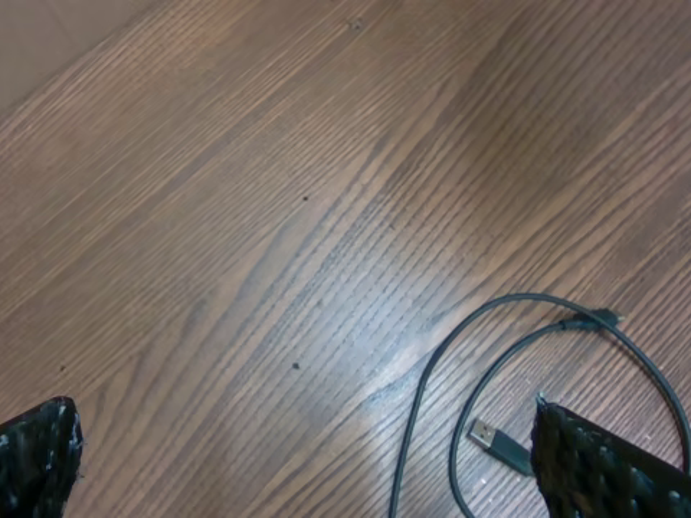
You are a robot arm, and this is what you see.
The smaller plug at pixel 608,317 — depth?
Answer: Approximately 30.4cm.
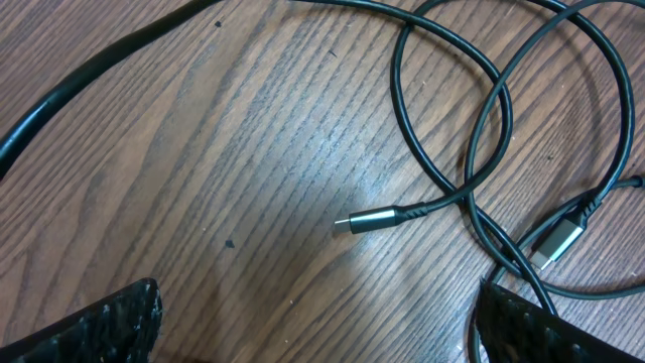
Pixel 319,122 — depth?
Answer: Approximately 17.5cm.
